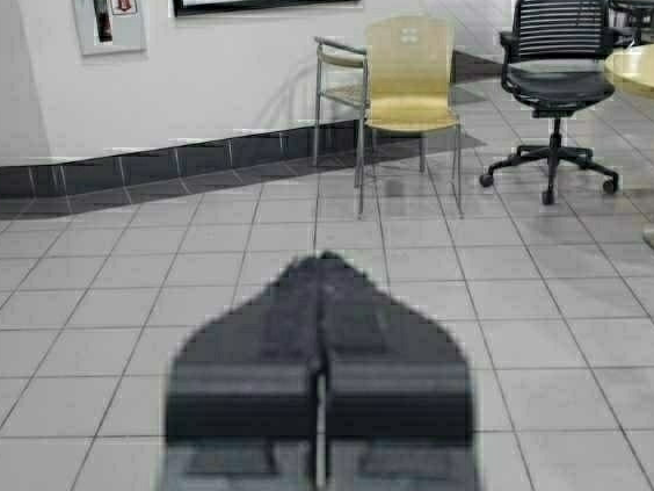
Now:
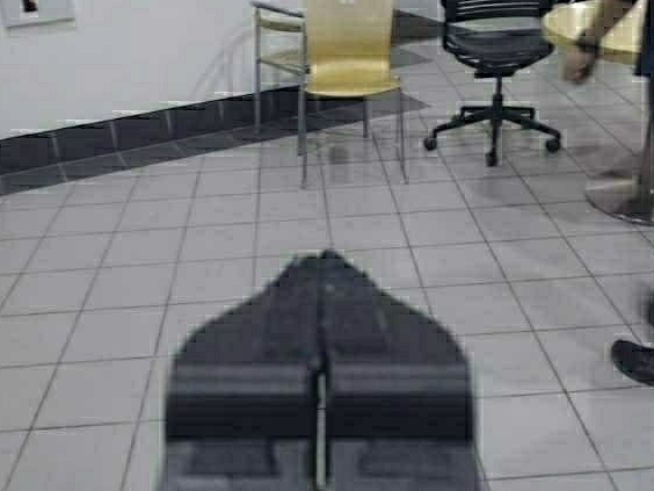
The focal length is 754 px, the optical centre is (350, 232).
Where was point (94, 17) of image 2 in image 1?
[166, 49]
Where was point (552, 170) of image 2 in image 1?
[609, 210]
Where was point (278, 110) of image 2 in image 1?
[336, 143]
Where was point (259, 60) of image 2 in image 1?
[320, 94]
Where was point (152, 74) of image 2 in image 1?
[217, 104]
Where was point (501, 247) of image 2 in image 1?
[557, 285]
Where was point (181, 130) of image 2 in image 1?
[243, 159]
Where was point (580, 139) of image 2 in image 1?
[637, 182]
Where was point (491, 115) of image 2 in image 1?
[548, 154]
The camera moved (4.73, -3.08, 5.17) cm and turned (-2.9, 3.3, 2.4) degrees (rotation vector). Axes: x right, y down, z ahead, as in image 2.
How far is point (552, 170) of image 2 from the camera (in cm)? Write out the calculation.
Same point in image 1: (609, 210)
Lens distortion: small
Corrected for the turn = (609, 210) rotated by (2.9, -3.3, -2.4) degrees = (560, 163)
Disparity in x = 560 − 552 = 8 px, too small to triangulate
Depth by eye ≈ 305.3 cm
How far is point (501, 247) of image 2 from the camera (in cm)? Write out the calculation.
Same point in image 1: (557, 285)
Lens distortion: small
Corrected for the turn = (557, 285) rotated by (2.9, -3.3, -2.4) degrees = (512, 239)
Disparity in x = 512 − 501 = 11 px
Pixels from centre = 512 − 350 = 162 px
Depth = (focal length × move right − pixels from centre × move ahead) / disparity = (754 × 4.73 − 162 × 5.17) / 11 = (3566.42 − 837.54) / 11 = 2728.88 / 11 = 248.1 cm
